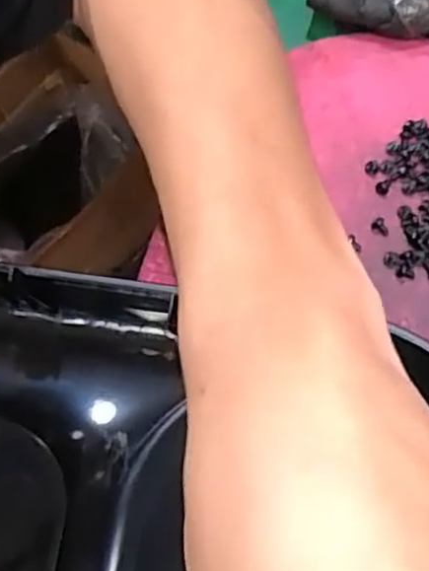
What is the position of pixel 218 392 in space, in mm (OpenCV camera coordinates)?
(1, 23, 152)

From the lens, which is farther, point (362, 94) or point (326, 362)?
point (362, 94)

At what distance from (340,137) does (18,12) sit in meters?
0.138

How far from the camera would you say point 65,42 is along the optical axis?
0.925 meters

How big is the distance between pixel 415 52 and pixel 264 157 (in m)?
0.119

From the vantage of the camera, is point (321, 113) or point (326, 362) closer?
point (326, 362)

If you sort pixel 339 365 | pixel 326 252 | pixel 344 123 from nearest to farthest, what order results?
1. pixel 339 365
2. pixel 326 252
3. pixel 344 123

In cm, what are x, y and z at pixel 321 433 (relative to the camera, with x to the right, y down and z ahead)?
(2.1, 2.9, 13.8)

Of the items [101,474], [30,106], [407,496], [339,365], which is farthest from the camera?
[30,106]

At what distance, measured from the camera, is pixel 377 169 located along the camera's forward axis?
251 mm

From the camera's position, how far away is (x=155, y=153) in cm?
19.4

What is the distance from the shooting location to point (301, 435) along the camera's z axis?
138mm

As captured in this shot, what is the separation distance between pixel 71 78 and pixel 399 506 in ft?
3.148

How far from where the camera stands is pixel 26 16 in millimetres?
274

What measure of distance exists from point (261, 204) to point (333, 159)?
0.094 m

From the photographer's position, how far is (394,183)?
0.820 feet

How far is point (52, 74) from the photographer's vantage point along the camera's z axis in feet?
3.319

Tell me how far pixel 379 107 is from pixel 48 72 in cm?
84.5

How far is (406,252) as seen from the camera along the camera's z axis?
243 millimetres

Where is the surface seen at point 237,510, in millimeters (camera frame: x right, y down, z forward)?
(5, 43, 136)

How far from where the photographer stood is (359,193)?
9.94 inches

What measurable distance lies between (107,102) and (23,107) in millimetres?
129
